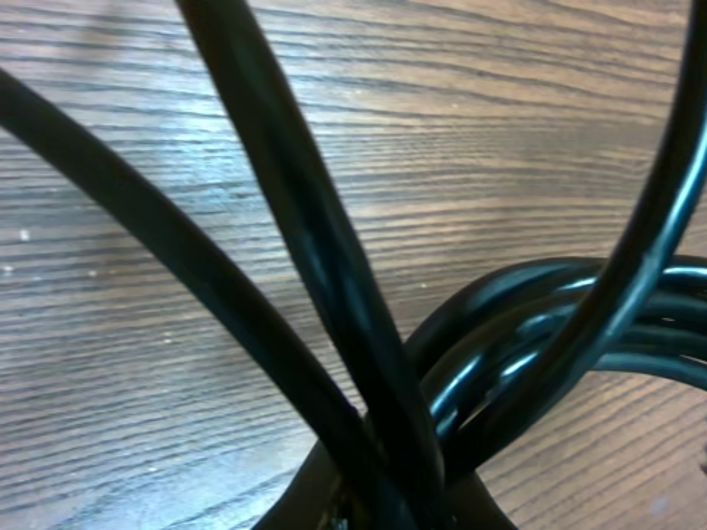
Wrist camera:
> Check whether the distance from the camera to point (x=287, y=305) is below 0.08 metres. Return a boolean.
False
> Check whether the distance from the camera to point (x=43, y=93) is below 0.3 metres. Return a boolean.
True
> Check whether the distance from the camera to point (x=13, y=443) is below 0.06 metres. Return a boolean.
False
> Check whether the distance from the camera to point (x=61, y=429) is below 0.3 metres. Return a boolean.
True
